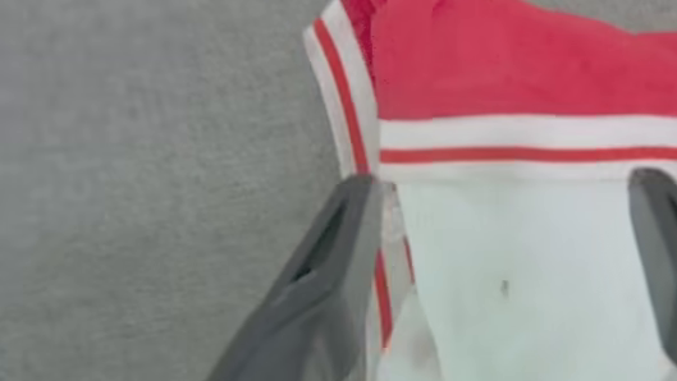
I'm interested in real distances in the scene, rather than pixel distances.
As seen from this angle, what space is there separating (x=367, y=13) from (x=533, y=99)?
0.166ft

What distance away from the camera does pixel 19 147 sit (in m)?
0.23

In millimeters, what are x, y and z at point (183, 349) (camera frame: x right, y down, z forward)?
(-44, 47, 209)

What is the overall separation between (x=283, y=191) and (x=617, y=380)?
4.47 inches

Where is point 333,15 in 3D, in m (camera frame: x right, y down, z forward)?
(-0.001, -0.048, 0.177)

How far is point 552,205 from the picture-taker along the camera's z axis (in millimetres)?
156

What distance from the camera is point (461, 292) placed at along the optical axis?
16.3 centimetres

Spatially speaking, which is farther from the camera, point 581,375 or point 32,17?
point 32,17

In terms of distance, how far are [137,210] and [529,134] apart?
0.417ft

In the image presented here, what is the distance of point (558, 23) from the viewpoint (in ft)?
0.52

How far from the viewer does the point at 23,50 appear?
0.24 meters

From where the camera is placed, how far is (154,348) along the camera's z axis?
0.21 meters

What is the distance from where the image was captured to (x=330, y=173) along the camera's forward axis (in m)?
0.20

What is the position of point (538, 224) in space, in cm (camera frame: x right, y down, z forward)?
(5.1, 0.9, 15.7)

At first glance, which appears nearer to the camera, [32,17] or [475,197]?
[475,197]

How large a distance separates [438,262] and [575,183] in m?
0.04

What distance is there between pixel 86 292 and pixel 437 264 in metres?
0.12

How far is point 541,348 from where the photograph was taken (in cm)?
15.8

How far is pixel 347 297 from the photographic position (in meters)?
0.08

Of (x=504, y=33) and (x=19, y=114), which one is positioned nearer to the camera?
(x=504, y=33)

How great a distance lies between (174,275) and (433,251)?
0.09 m
